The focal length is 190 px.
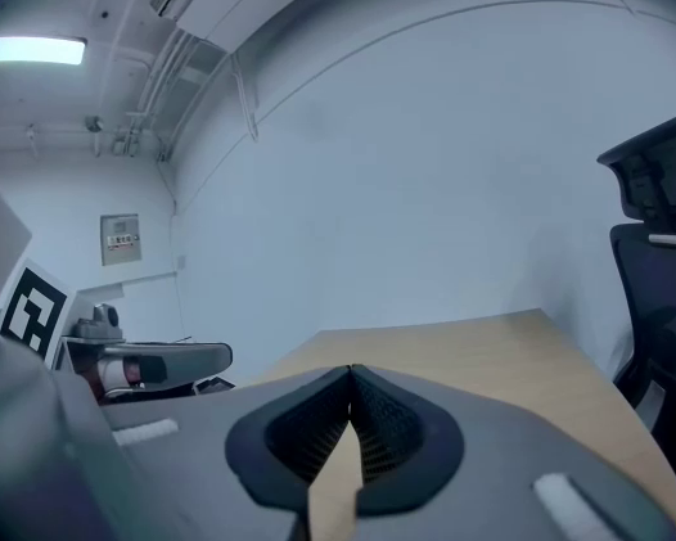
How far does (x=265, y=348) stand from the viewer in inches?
52.16

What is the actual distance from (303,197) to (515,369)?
109.1 cm

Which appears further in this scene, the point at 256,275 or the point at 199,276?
the point at 199,276

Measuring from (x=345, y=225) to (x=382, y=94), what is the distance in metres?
0.648

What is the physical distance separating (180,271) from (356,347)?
8.577 ft

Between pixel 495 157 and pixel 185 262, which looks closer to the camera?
pixel 495 157

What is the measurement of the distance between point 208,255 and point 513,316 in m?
2.182

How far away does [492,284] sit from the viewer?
58.4 cm

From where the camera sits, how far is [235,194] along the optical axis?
1.348 meters

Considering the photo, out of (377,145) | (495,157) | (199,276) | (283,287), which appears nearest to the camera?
(495,157)

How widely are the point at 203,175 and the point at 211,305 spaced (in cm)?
129.9

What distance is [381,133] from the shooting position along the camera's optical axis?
731mm

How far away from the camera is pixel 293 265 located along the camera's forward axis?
1077 millimetres

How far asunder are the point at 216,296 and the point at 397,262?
163.5 centimetres

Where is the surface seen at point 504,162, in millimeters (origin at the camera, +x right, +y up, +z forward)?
(583, 390, 499)

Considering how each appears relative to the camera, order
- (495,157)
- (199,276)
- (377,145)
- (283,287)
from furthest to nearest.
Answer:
(199,276) > (283,287) > (377,145) > (495,157)

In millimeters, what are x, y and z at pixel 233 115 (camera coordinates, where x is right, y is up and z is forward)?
(-934, 1350, 1333)

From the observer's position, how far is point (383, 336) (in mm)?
758

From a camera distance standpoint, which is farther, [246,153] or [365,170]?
[246,153]

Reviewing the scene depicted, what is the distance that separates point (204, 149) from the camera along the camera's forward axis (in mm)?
1632

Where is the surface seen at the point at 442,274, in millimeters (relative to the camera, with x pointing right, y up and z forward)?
(400, -14, 681)

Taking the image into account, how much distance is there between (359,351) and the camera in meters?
0.692

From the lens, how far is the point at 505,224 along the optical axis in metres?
0.534
